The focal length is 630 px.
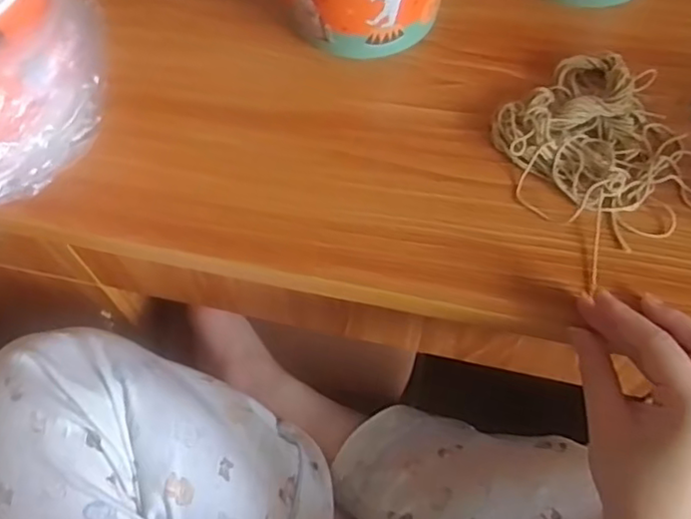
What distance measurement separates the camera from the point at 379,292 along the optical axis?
417 mm

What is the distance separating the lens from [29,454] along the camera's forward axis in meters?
0.487

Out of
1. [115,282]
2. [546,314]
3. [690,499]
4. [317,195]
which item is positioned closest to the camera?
[690,499]

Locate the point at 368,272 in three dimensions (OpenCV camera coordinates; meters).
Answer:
(0.015, 0.008, 0.421)

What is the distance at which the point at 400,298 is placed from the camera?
41.6cm

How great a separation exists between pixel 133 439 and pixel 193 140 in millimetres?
245

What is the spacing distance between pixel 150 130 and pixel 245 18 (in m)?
0.152

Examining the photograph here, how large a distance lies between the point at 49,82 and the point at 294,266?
0.216m

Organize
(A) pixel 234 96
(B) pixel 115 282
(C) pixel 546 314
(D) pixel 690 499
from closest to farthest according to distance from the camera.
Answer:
1. (D) pixel 690 499
2. (C) pixel 546 314
3. (A) pixel 234 96
4. (B) pixel 115 282

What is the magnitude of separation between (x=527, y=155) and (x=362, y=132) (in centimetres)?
12.3

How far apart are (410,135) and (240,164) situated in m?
0.131

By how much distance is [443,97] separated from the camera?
1.624 feet

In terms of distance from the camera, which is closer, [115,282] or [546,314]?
[546,314]

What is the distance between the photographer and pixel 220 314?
65.3cm

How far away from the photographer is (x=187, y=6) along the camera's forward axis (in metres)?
0.554

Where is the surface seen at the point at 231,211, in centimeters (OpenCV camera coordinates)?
(-8.3, -3.6, 45.3)

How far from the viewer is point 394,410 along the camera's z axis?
2.062 ft

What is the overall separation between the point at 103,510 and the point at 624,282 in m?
0.411

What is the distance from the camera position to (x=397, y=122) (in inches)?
18.94

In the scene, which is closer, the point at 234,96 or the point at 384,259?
the point at 384,259

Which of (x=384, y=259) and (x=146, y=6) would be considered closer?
(x=384, y=259)

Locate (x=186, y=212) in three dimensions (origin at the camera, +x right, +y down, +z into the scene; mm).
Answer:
(-116, -35, 455)

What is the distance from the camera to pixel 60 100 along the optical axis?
17.07 inches
